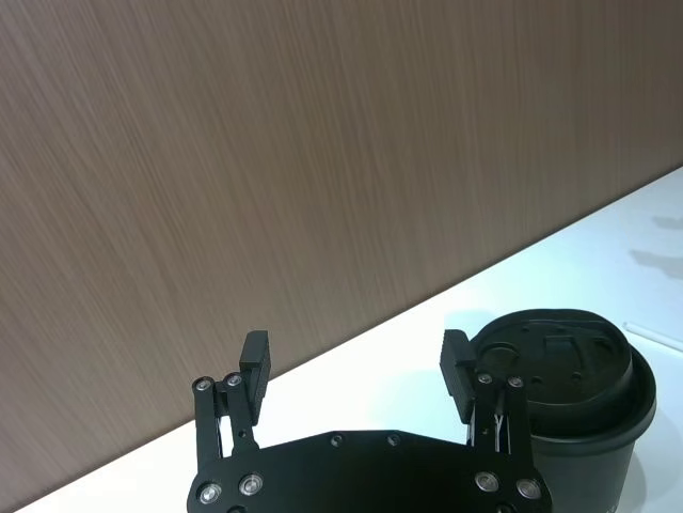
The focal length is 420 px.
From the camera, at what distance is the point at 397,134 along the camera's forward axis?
0.398 m

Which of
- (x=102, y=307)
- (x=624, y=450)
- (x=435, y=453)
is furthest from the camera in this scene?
(x=102, y=307)

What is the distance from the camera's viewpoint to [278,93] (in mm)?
340

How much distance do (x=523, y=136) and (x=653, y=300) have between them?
0.695ft

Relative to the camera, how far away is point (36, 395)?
1.074 ft

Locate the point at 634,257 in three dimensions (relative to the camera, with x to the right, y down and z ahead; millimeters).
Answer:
(310, -2, 438)

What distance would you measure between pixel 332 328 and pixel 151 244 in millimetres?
191

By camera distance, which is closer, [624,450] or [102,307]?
[624,450]

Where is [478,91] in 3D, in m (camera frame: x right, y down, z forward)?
(0.140, -0.169, 0.422)

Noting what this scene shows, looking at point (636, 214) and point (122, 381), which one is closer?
point (122, 381)

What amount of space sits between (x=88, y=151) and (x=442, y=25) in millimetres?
319

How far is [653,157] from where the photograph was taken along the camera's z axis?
22.62 inches

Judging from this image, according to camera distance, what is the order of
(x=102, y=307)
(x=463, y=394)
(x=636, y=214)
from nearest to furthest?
1. (x=463, y=394)
2. (x=102, y=307)
3. (x=636, y=214)

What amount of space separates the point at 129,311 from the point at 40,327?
0.204 ft

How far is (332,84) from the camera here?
0.357m

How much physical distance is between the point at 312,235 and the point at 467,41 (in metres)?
0.239

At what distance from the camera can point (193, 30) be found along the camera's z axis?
0.302 m

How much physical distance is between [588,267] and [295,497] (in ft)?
1.431

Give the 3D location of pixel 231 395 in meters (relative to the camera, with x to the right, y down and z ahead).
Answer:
(-0.039, 0.049, 0.151)

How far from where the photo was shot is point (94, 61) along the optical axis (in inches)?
11.10

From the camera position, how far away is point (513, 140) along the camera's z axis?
1.514ft

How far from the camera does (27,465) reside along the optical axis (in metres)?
0.339
